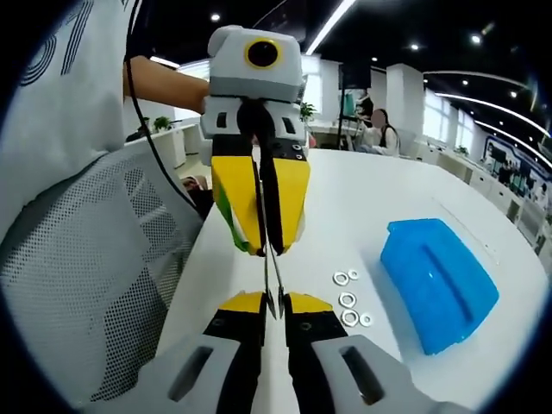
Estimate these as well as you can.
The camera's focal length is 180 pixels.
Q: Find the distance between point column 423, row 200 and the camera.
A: The depth is 0.368 m.
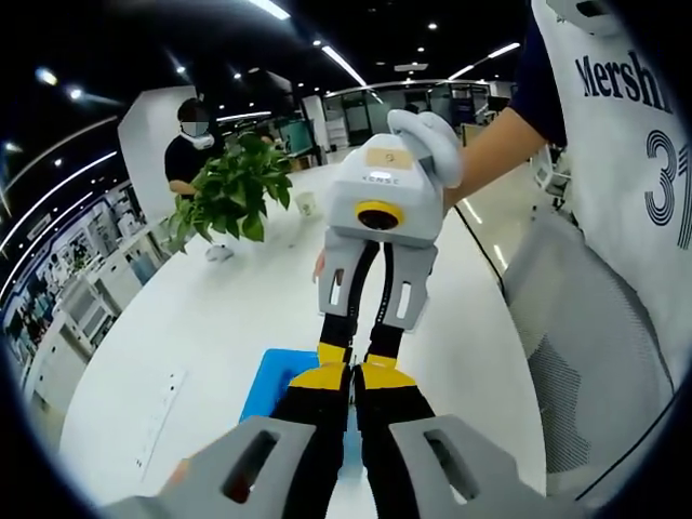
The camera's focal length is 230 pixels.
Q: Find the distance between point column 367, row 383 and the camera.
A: The depth is 0.087 m.
